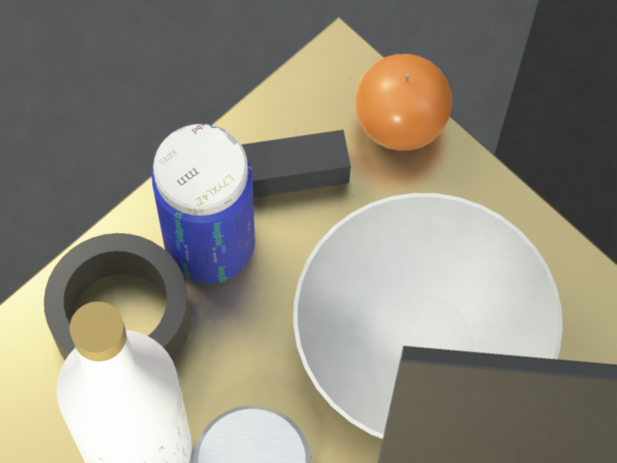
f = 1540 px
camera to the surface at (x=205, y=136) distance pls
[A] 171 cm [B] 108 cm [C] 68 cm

[B]

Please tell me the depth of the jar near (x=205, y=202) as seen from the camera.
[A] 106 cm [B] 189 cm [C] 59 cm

[A]

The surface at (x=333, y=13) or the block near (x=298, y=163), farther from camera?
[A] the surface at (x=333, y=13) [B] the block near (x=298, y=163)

[A]

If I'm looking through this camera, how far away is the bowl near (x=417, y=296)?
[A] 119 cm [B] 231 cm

[A]

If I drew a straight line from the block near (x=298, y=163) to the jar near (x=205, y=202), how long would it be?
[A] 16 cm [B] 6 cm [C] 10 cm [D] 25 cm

[A]

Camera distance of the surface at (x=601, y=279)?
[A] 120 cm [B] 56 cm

[A]

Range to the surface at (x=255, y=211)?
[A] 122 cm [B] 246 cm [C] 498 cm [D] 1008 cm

[A]

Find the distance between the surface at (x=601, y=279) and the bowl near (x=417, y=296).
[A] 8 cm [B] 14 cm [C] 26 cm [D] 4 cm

[B]

